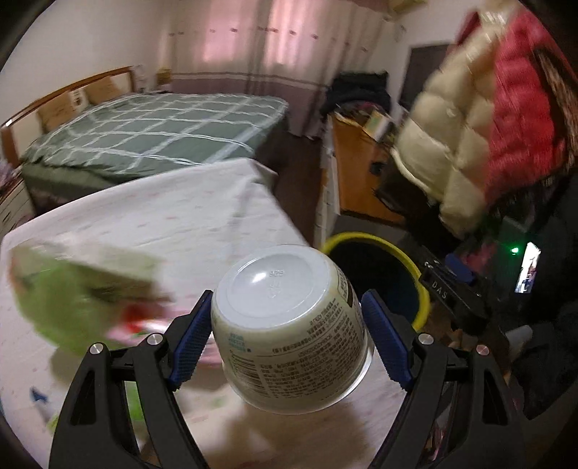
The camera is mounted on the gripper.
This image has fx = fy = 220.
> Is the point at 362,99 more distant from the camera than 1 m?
Yes.
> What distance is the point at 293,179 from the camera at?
The point at 293,179 has a depth from the camera of 2.09 m.
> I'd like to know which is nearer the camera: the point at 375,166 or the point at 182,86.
Of the two, the point at 375,166 and the point at 182,86, the one nearest the camera is the point at 375,166.
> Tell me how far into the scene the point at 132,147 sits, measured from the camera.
From where the picture was taken, the point at 132,147 is about 0.87 m away.
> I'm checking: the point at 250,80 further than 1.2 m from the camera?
Yes.
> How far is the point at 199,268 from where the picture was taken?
The photo places the point at 199,268 at a depth of 0.28 m.
